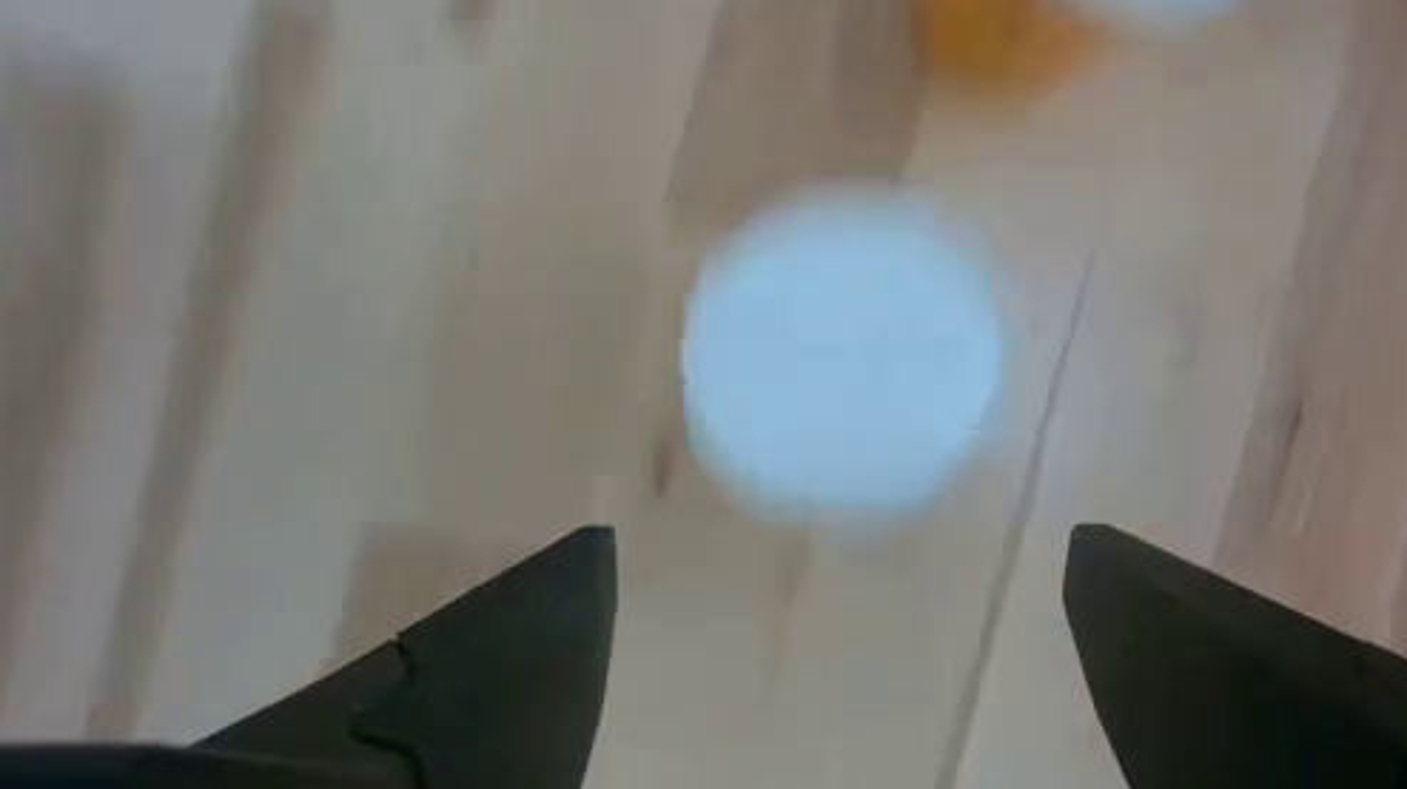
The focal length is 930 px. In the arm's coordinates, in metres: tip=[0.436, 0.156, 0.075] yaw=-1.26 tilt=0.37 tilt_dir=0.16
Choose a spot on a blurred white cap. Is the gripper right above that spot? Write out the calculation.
Blurred white cap: at (844, 351)
Spot straight below the gripper: (826, 539)
Offset right in the image ≈ 0.002 m
Offset up in the image ≈ 0.025 m
Image right, in the arm's axes = (cos(yaw), sin(yaw)) = (cos(-1.26), sin(-1.26)) = (0.306, -0.952)
Image up, in the arm's axes = (-sin(yaw), cos(yaw)) = (0.952, 0.306)
Move = offset right * image right + offset up * image up = 0.002 * (0.306, -0.952) + 0.025 * (0.952, 0.306) = (0.024, 0.006) m
Target = tip + move = (0.436, 0.156) + (0.024, 0.006) = (0.460, 0.162) m
Length of the move = sqrt(0.024^2 + 0.006^2) = 0.025 m
Lined up (within 0.02 m)? 0.025 >= 0.02, so no
